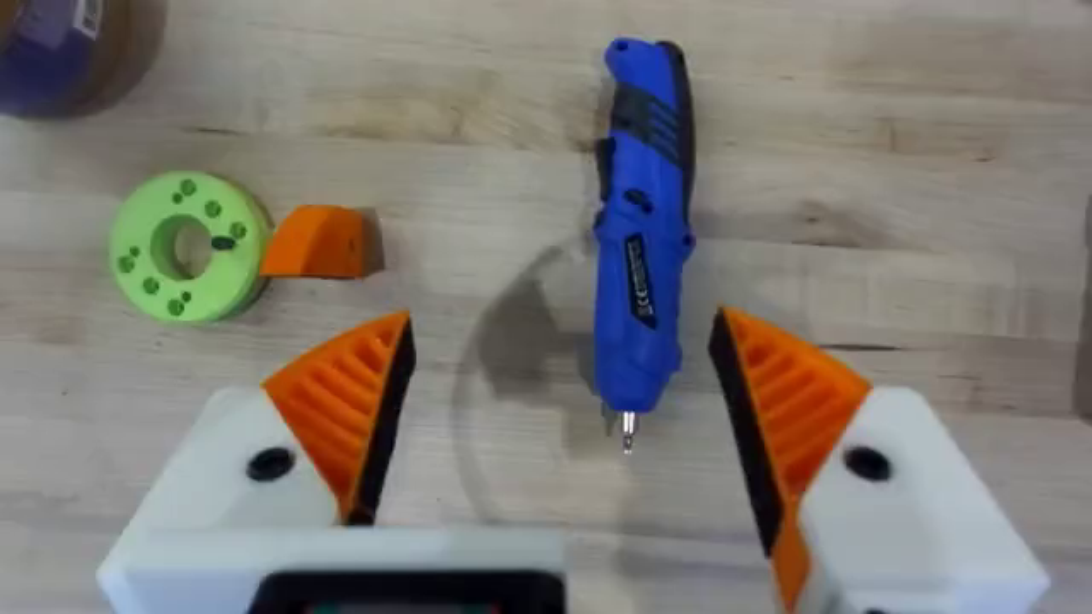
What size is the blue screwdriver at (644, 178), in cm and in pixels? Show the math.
Physical span ≈ 19.8 cm
Edge pixels: (643, 413), (646, 43)
Span in pixels = √((646 - 643)² + (413 - 43)²) = 370 px
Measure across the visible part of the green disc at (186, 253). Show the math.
Physical span ≈ 8.6 cm
Edge pixels: (177, 320), (199, 172)
Span in pixels = √((199 - 177)² + (320 - 172)²) = 150 px
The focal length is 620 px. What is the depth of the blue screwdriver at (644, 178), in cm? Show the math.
Distance from the camera = focal length × physical span / span in pixels = 620 × 19.8 / 370 = 33.2 cm
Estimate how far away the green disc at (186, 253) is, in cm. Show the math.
Distance from the camera = focal length × physical span / span in pixels = 620 × 8.6 / 150 = 35.5 cm
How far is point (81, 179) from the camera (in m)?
0.378
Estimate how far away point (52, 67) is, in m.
0.327
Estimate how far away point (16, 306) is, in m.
0.381
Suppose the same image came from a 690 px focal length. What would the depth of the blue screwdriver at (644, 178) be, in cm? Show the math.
Distance from the camera = focal length × physical span / span in pixels = 690 × 19.8 / 370 = 36.9 cm
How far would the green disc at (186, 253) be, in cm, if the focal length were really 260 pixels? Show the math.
Distance from the camera = focal length × physical span / span in pixels = 260 × 8.6 / 150 = 14.9 cm
